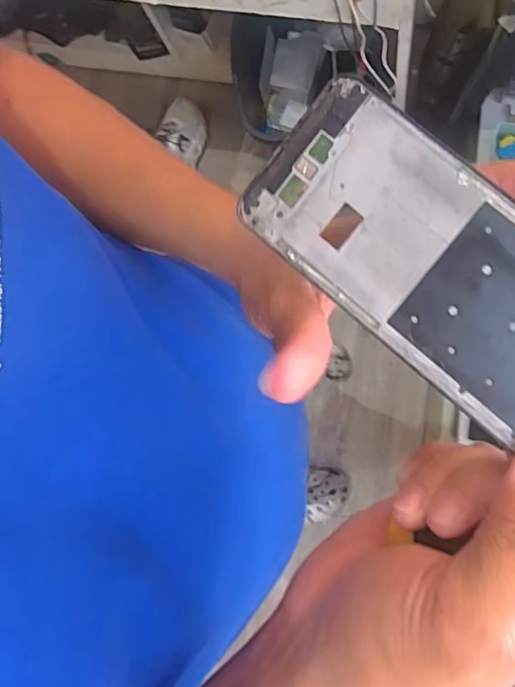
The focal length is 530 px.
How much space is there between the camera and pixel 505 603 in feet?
0.566

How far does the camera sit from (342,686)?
20.6 cm

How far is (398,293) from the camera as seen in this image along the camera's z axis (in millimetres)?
196

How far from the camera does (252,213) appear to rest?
0.212 m

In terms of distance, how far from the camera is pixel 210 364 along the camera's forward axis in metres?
0.310

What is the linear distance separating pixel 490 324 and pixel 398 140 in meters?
0.079

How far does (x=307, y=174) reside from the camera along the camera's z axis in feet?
0.655

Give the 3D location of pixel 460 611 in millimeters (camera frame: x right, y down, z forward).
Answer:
(68, 81, 178)

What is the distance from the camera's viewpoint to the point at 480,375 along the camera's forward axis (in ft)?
0.624

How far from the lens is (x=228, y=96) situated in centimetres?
149.4

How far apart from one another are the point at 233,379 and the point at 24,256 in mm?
141

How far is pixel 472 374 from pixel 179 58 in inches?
60.26

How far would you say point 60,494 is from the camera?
221 millimetres

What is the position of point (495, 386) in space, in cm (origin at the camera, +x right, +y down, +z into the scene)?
(9.1, 1.4, 18.9)

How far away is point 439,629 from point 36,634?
125 millimetres

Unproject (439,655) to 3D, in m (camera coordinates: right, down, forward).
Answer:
(0.061, 0.093, 0.181)
